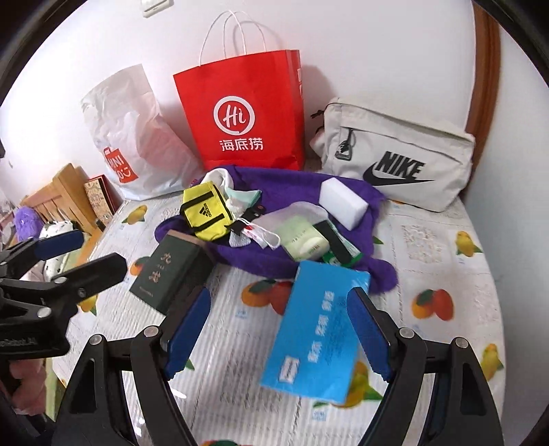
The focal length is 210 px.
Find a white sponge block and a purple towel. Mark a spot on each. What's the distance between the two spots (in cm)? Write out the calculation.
White sponge block: at (342, 202), depth: about 32.0 cm
Purple towel: at (284, 185), depth: about 42.4 cm
Offset in the image plane: about 10.1 cm
Depth offset = 42.4 - 32.0 = 10.4 cm
Distance = sqrt(offset in the image plane^2 + depth offset^2) = sqrt(10.1^2 + 10.4^2) = 14.5 cm
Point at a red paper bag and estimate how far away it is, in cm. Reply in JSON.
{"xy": [244, 109], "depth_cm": 33.5}
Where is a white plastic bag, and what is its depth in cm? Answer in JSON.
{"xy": [137, 137], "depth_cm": 31.7}
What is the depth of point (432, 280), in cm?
26.4
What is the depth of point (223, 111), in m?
0.34
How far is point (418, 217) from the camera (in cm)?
35.0
